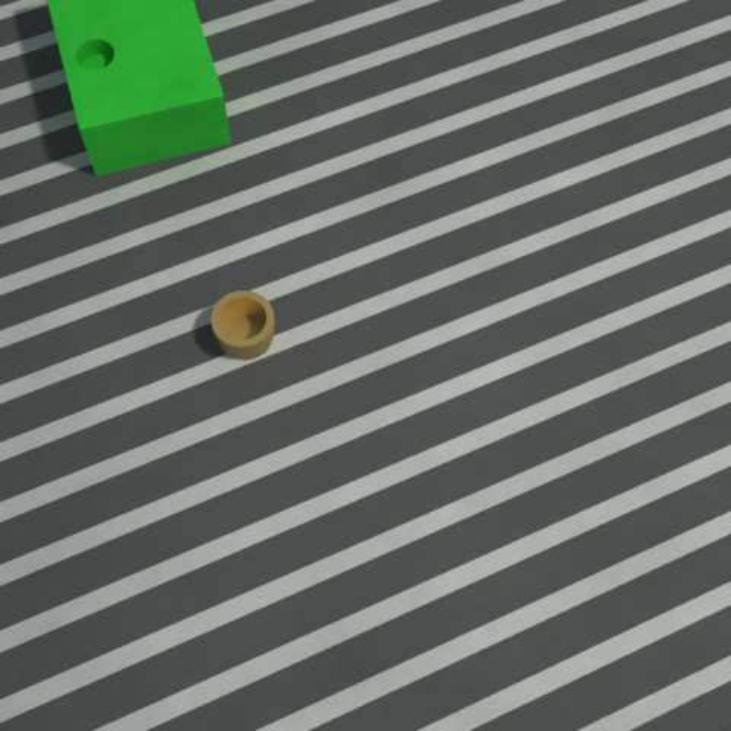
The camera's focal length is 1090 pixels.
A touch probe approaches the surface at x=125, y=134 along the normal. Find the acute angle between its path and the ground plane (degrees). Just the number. 0
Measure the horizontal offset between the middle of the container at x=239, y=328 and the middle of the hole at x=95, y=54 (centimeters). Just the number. 17.9
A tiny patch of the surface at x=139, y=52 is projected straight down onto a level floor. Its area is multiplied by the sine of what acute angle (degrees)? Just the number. 90
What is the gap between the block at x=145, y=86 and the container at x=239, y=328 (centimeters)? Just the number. 11.0
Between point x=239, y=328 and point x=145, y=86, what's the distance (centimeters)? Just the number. 14.8
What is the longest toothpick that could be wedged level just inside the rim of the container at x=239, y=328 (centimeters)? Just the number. 2.6
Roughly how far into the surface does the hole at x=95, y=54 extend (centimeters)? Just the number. 1.3
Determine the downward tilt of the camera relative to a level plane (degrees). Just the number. 66
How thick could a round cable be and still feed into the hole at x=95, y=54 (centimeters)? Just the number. 2.2
